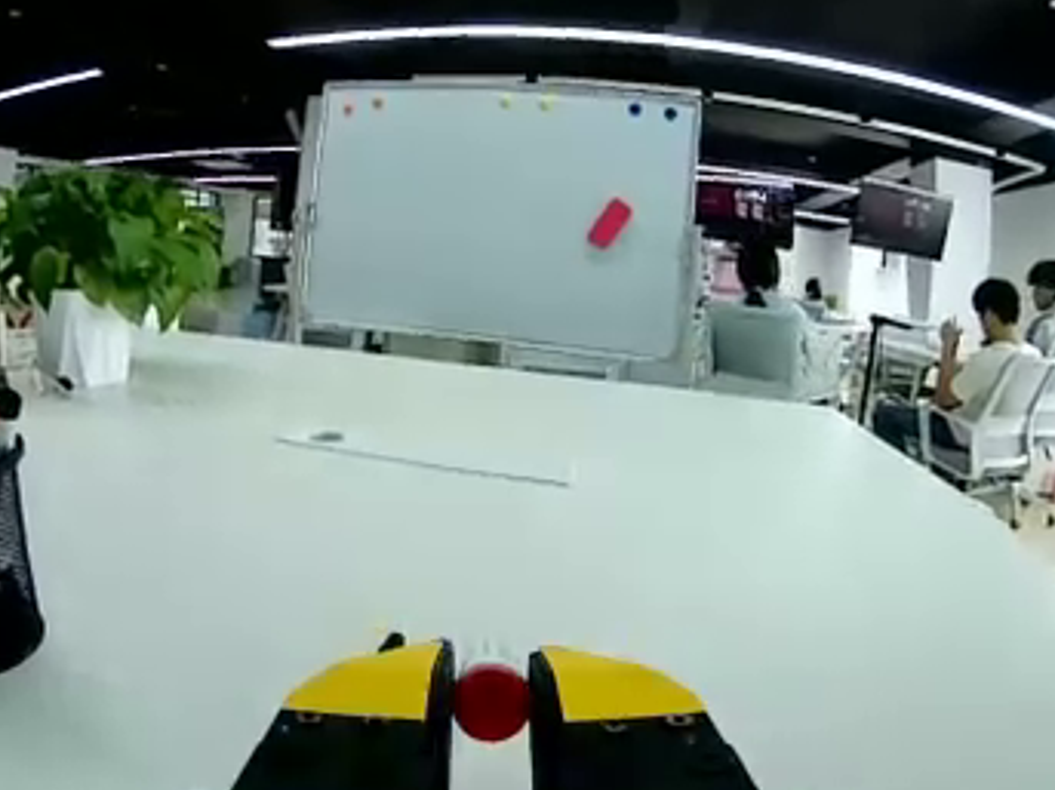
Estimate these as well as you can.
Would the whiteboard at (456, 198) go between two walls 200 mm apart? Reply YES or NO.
NO
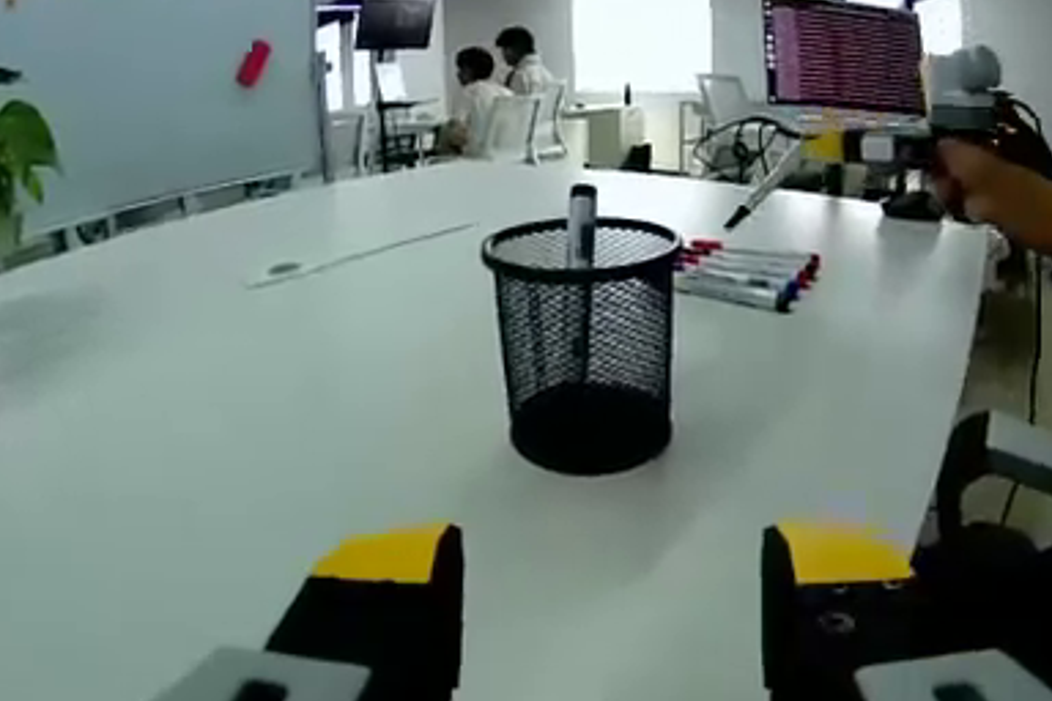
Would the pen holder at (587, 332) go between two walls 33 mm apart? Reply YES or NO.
NO
